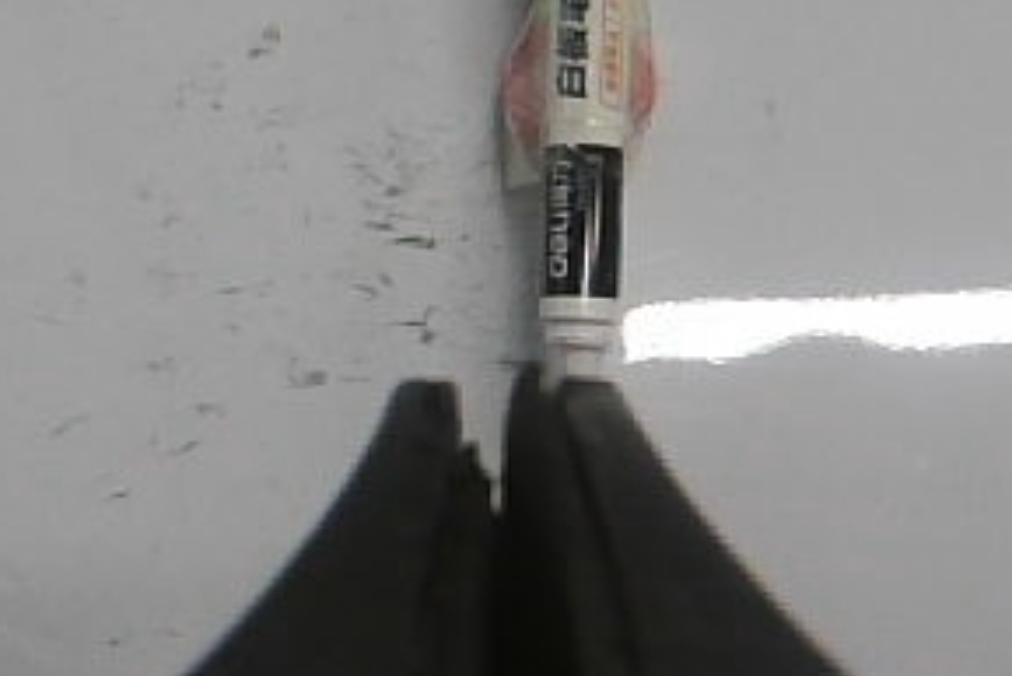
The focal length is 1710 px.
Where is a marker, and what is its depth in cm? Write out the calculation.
Position in the image: (576, 82)
Edges: (513, 57), (649, 57)
Size in the image = 649 − 513 = 136 px
Physical size ≈ 2.6 cm
Depth = focal length × physical size ÷ size in the image = 1710 × 2.6 ÷ 136 = 32.7 cm
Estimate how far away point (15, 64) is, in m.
0.343
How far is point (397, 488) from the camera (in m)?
0.108
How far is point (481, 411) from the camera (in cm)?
33.2
